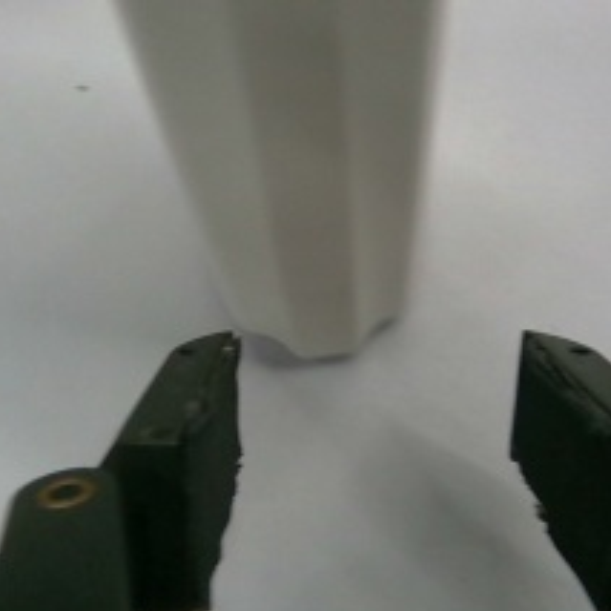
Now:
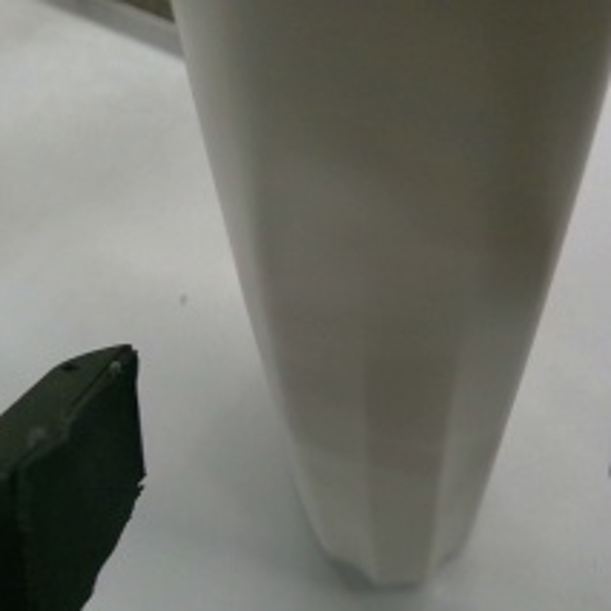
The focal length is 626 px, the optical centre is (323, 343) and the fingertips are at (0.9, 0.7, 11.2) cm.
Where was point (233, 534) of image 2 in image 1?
[138, 321]
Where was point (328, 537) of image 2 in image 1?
[245, 318]
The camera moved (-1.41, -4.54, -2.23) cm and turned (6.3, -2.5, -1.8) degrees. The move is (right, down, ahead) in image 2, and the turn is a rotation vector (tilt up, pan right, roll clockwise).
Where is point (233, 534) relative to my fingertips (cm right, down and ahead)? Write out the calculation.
Match in image 1: (138, 321)
Lens distortion: small
Without the rotation = (138, 321) rotated by (-6.3, 2.5, 1.8) degrees = (167, 384)
Shift in y = 384 - 534 = -150 px
Pixels from centre = 384 - 343 = 41 px
Depth = (focal length * move down - pixels from centre * move ahead) / shift = (626 * (-4.54) - 41 * (-2.23)) / (-150) = (-2842.04 - (-91.43)) / (-150) = -2750.61 / (-150) = 18.3 cm
Right of the camera = (x - centre x) * depth / focal length = (233 - 323) * 18.3 / 626 = -2.6 cm
Down from the camera = (y - centre y) * depth / focal length = (534 - 343) * 18.3 / 626 = 5.6 cm
From the fingertips = (right, down, depth) - fingertips = (-2.6, 5.6, 18.3) - (0.9, 0.7, 11.2) = (-3.5, 4.9, 7.1) cm
Between the fingers? no
